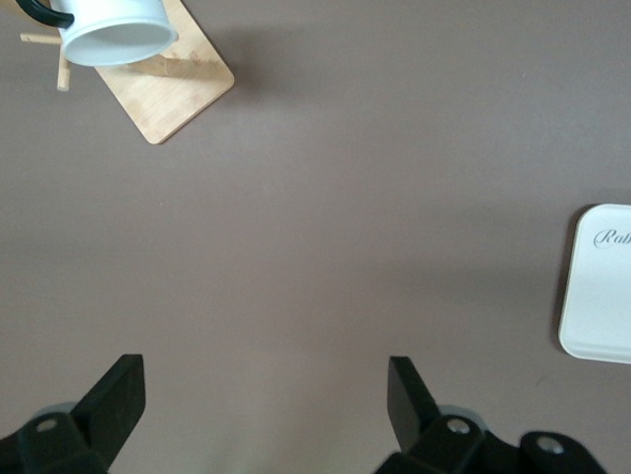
How far forward must the end effector still travel before its fingertips draw even with the black handle?
(a) 15.0 centimetres (b) 9.1 centimetres
(a) 15.0 centimetres
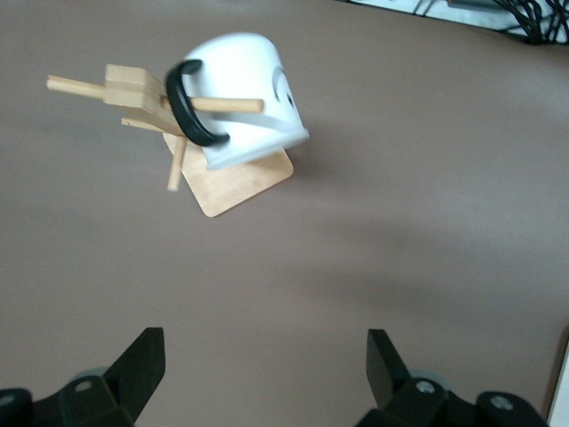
How far forward must the end effector still travel before its fingertips draw even with the cup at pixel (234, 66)?
(a) 9.6 centimetres (b) 14.0 centimetres
(a) 9.6 centimetres
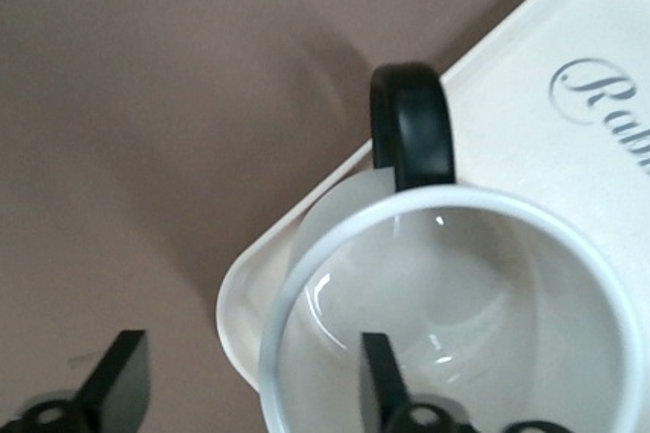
How far forward must the end effector still travel before its fingertips draw even with the tray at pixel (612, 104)?
(a) 6.4 centimetres (b) 3.5 centimetres
(a) 6.4 centimetres
